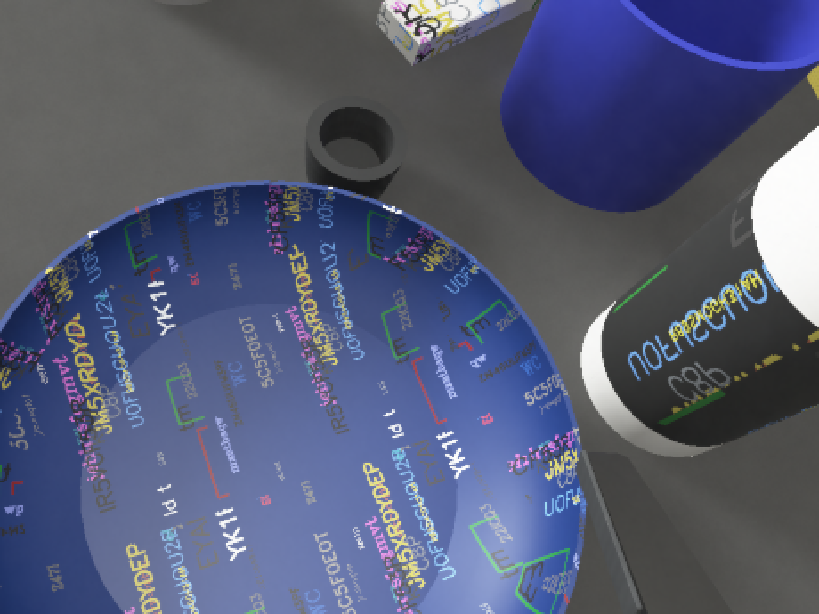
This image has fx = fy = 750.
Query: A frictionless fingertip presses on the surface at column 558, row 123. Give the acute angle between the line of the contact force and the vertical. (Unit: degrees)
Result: 87
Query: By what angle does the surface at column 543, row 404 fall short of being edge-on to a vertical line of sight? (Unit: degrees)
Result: 16
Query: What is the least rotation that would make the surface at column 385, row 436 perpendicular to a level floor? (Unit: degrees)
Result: 90
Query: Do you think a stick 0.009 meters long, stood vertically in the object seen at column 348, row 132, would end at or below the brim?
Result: Yes
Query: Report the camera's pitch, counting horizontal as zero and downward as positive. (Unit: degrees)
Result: 61
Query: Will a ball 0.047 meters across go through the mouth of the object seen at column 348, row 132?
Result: No
